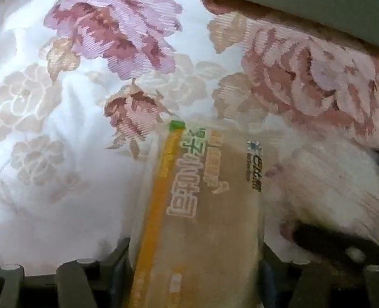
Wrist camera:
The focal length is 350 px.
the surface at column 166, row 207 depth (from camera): 11.9 centimeters
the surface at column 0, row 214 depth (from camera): 16.4 centimeters
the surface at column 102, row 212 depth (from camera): 17.3 centimeters
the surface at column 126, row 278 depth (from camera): 10.9 centimeters
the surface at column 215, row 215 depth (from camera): 11.9 centimeters
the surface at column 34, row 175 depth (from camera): 18.4 centimeters
